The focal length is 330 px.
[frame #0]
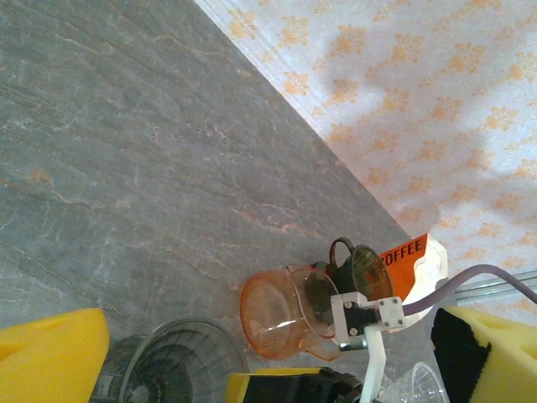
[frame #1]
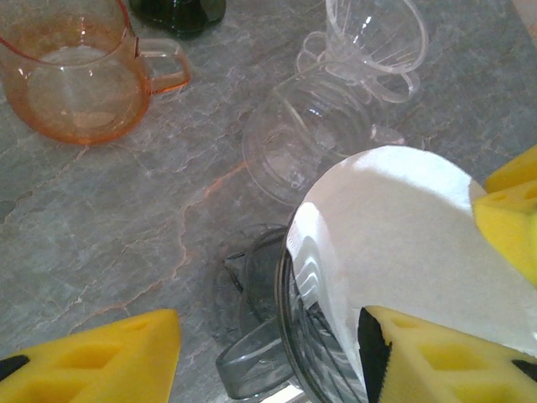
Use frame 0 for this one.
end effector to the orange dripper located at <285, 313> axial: 25 cm.
